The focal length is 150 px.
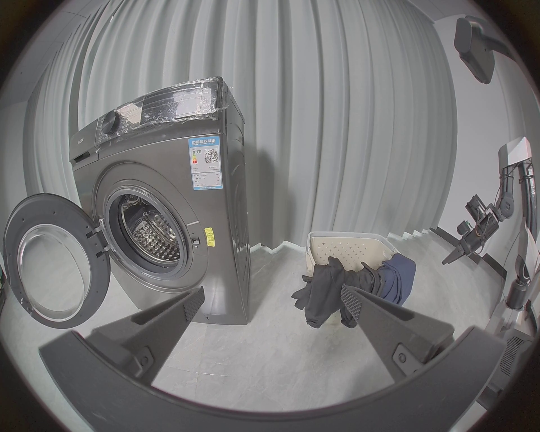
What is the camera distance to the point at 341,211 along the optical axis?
1.048 metres

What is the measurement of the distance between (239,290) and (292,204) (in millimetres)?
706

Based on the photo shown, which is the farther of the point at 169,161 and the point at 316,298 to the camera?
the point at 316,298

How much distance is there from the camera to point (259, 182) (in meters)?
0.918

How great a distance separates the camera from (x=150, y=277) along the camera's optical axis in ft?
1.360

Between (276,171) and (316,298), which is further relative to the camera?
(276,171)

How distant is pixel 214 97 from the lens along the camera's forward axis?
224 mm

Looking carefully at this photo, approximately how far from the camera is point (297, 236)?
3.551ft

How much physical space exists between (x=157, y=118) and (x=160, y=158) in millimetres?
87

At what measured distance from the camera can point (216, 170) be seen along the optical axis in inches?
11.32

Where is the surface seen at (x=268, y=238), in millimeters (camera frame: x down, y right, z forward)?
(171, -13, 1047)

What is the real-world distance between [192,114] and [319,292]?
55.2 cm

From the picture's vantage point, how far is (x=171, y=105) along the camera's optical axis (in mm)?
219

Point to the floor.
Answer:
(270, 360)

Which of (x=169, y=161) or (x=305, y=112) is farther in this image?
(x=305, y=112)

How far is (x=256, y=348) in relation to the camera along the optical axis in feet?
1.511

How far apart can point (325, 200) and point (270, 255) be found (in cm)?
55.4

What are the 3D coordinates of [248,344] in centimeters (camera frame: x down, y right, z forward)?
(53.2, -8.7, 47.3)
